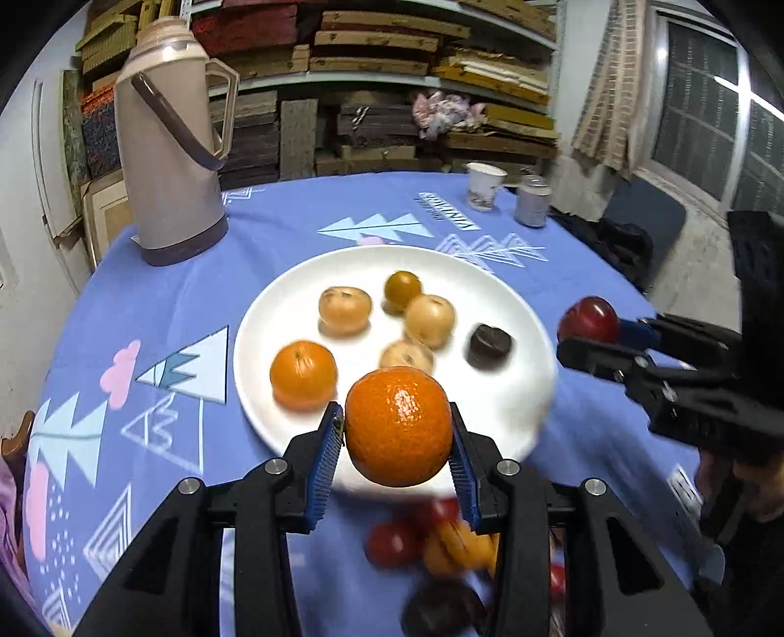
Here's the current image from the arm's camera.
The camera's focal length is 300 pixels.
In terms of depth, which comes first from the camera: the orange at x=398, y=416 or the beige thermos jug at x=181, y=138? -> the orange
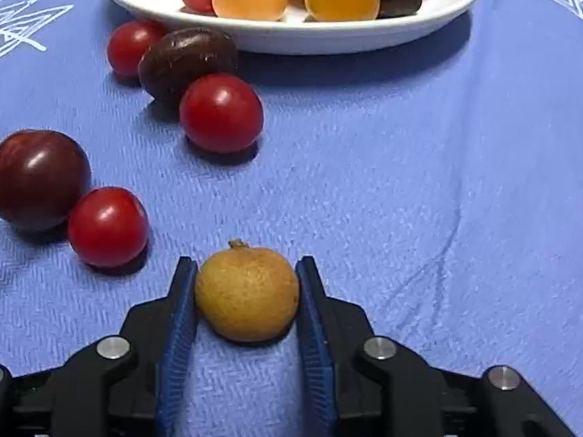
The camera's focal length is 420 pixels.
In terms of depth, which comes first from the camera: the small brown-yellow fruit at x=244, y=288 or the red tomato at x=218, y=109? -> the small brown-yellow fruit
